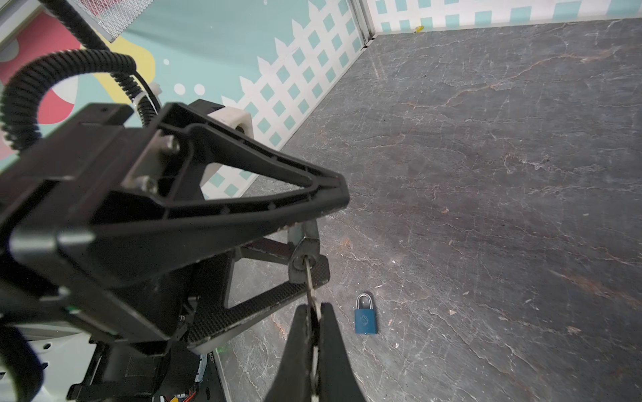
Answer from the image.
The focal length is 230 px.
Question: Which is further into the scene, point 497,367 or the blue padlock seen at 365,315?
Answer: the blue padlock seen at 365,315

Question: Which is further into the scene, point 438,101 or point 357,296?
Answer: point 438,101

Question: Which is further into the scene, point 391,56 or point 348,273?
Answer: point 391,56

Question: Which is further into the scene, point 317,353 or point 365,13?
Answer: point 365,13

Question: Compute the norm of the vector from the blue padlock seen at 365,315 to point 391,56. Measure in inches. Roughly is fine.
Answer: about 20 inches

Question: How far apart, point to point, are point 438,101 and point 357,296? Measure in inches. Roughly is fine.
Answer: about 13 inches

